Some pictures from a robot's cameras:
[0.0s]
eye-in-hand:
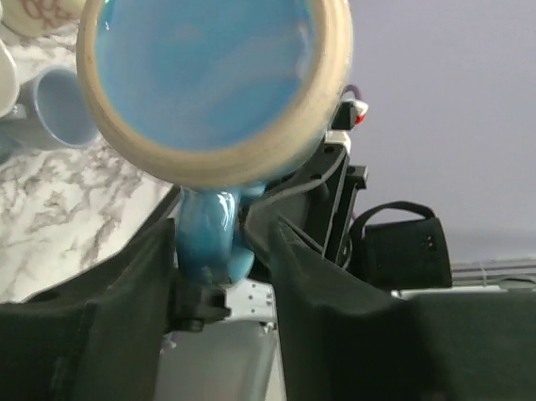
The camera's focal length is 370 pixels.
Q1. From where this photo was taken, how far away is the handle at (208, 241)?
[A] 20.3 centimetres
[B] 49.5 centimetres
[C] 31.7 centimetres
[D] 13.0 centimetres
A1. [D] 13.0 centimetres

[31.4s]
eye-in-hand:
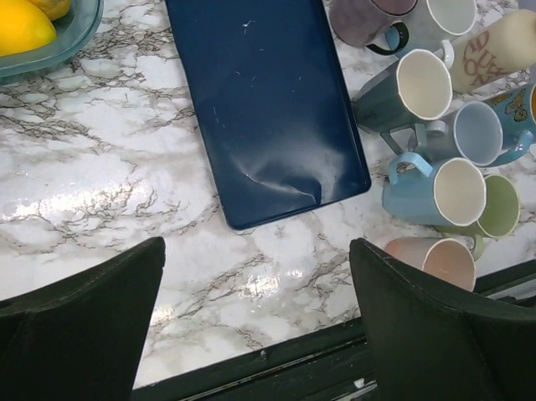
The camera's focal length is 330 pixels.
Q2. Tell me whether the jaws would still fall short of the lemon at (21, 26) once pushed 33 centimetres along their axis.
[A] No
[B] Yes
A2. [A] No

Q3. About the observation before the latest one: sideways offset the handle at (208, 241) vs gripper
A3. 0.4 centimetres left

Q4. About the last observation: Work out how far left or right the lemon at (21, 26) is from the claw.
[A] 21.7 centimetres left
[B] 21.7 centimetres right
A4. [A] 21.7 centimetres left

